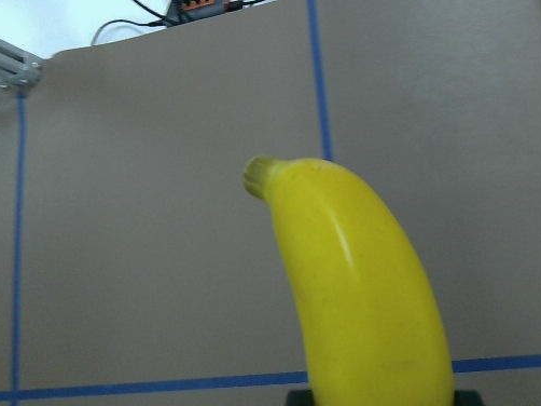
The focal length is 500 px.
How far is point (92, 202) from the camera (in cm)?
57.5
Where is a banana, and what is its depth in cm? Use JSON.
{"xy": [366, 308], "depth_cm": 13.4}
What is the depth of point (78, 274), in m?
0.558
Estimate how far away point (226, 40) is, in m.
0.576
